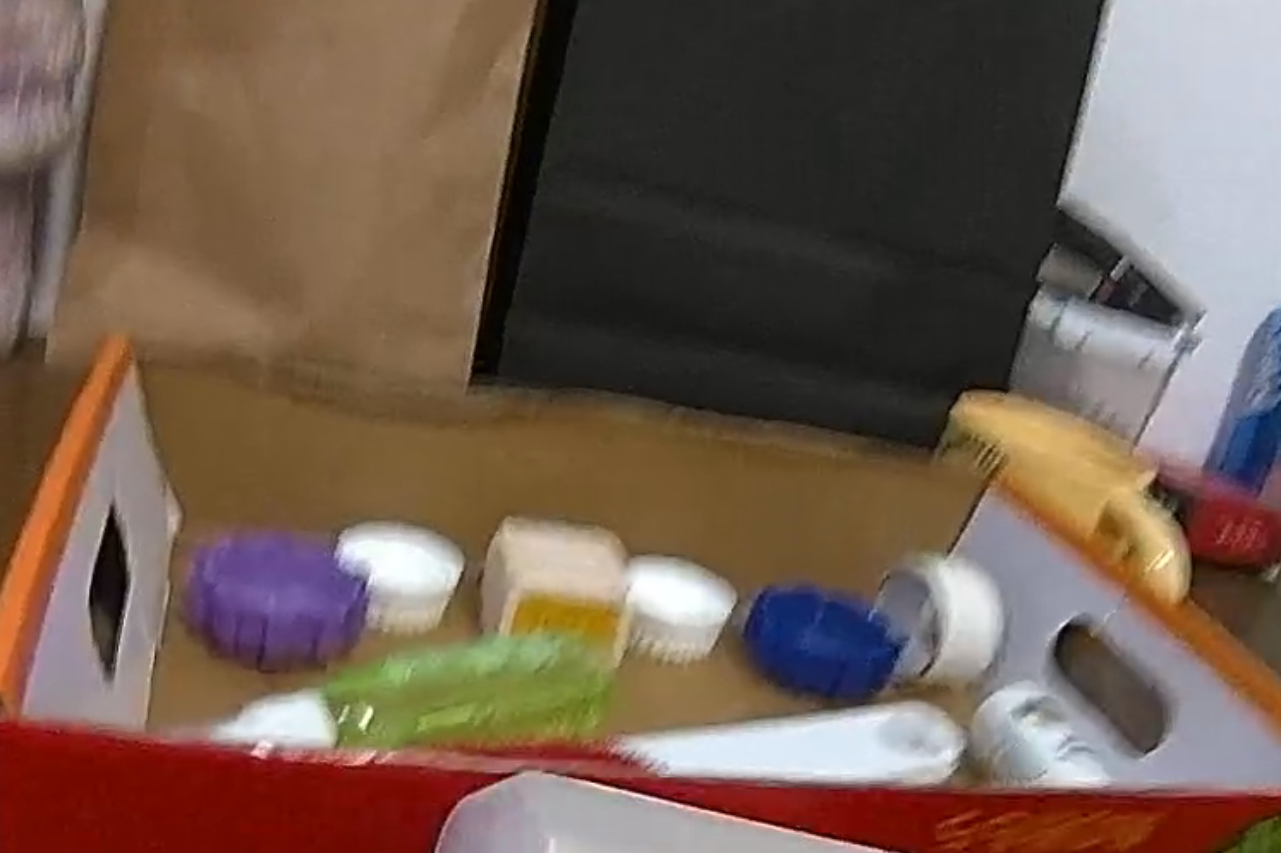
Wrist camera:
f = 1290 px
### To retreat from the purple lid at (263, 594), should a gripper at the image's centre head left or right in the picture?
Right.

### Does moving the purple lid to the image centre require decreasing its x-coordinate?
No.

